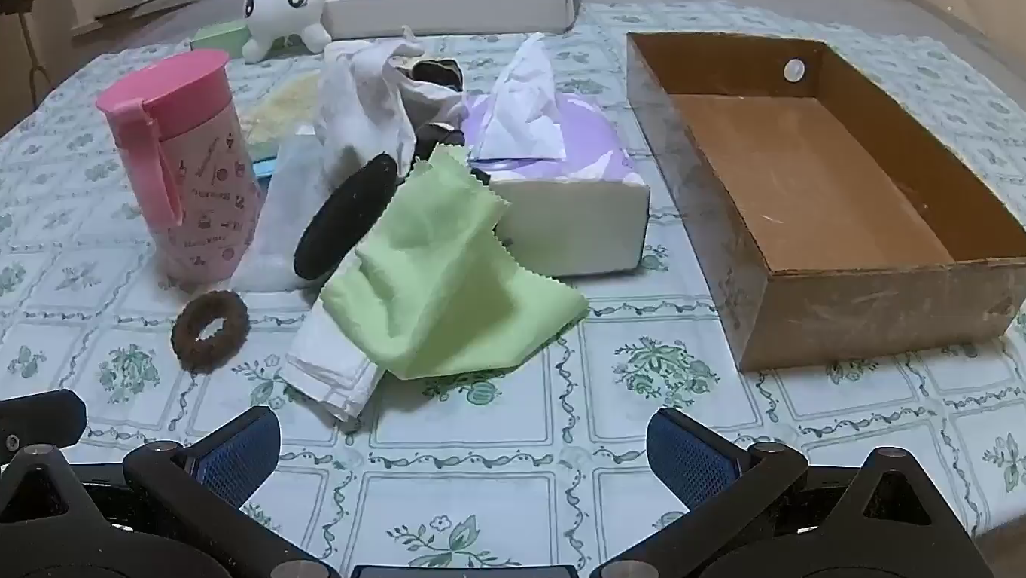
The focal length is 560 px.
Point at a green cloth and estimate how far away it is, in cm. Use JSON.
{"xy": [433, 298], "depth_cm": 25.1}
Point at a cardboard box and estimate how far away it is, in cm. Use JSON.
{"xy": [839, 233], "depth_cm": 32.4}
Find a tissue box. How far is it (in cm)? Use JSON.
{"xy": [576, 216], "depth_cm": 29.0}
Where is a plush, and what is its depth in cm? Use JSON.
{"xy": [283, 2], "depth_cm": 64.4}
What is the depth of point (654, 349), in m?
0.272
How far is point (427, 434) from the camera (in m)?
0.251
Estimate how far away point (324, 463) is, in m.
0.244
